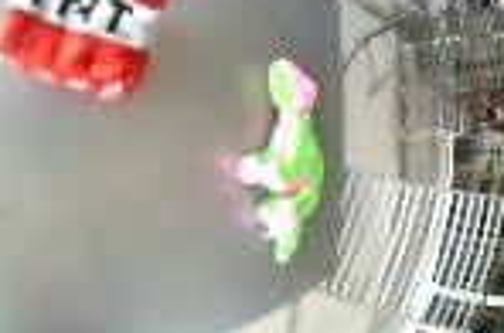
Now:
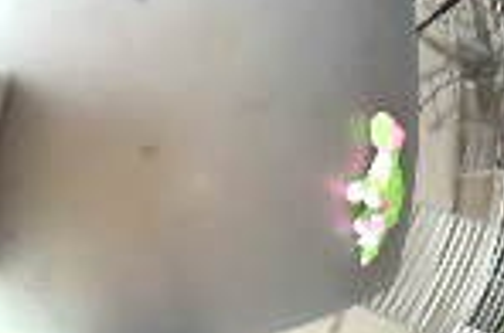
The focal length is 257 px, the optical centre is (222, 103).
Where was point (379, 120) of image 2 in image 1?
[278, 69]
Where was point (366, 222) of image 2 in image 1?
[271, 211]
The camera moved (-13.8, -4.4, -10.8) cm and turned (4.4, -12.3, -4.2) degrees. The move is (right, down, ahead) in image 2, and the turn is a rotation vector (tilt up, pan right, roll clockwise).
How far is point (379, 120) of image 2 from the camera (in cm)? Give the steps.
Match in image 1: (278, 69)
Lens distortion: too large to triangulate
Estimated depth ≈ 45.3 cm
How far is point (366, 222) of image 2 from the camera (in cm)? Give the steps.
Match in image 1: (271, 211)
Lens distortion: too large to triangulate
Estimated depth ≈ 43.9 cm
